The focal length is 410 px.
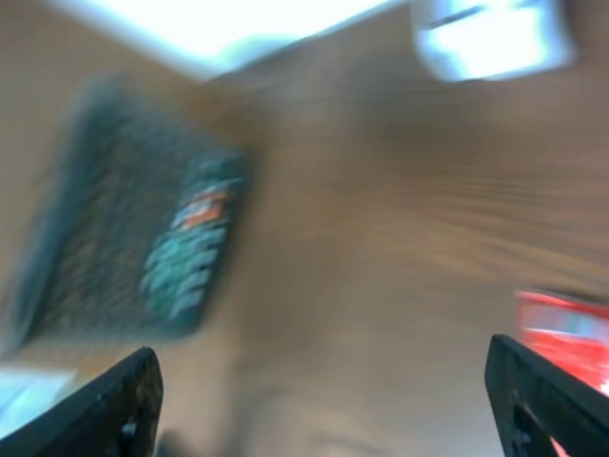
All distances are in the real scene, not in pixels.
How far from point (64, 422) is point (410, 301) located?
371 millimetres

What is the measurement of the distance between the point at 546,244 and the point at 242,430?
0.451 metres

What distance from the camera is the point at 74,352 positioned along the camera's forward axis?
59.2cm

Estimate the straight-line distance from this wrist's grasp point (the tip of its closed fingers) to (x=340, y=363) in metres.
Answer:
0.378

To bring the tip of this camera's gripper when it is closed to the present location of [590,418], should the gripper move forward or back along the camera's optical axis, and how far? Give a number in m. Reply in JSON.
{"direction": "back", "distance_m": 0.036}

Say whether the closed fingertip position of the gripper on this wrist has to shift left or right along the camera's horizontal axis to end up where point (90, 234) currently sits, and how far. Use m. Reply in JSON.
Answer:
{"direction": "left", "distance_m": 0.302}

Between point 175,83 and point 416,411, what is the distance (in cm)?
95.2

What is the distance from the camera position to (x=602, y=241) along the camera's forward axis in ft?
0.946

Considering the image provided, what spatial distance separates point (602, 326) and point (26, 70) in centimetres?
106.6

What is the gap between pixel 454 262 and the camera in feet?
1.233

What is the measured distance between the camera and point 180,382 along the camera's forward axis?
739 mm

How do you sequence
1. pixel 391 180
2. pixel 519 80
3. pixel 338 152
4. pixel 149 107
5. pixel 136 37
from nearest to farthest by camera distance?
pixel 519 80 < pixel 391 180 < pixel 338 152 < pixel 149 107 < pixel 136 37

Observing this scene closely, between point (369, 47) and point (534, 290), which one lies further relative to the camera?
point (369, 47)

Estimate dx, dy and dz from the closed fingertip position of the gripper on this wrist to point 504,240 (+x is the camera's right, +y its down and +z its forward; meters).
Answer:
(0.168, -0.024, 0.250)

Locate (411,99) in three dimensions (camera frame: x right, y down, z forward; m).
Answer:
(0.126, -0.150, 0.477)

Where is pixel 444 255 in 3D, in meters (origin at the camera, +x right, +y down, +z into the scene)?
(0.133, 0.026, 0.386)

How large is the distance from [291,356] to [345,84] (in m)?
0.382

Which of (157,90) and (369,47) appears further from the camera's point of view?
(157,90)

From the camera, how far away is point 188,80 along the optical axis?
1.050 m

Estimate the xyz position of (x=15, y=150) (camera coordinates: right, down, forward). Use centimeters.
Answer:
(-60.5, -16.4, 86.9)

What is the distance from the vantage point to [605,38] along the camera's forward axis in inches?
12.69

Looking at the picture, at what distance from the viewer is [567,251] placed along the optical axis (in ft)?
0.998

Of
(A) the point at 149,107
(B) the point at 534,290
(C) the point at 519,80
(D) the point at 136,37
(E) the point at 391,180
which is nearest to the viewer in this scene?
(B) the point at 534,290

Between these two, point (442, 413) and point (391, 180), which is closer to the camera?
point (442, 413)

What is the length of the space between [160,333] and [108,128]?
1.068 feet

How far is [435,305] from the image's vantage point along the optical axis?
0.380 meters

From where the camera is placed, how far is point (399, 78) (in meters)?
0.503
